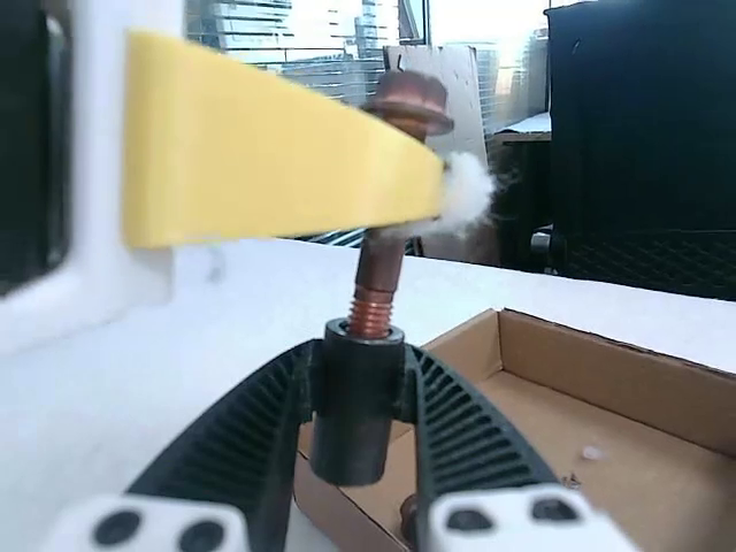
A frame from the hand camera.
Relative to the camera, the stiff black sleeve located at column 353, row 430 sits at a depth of 0.121 m.
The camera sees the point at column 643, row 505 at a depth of 0.223 m.
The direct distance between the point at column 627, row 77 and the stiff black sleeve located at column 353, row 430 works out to 0.642 m.
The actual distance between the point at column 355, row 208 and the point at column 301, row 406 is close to 0.048 m.
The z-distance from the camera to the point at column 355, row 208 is 0.085 m.
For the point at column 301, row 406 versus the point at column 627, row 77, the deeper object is the point at column 627, row 77.
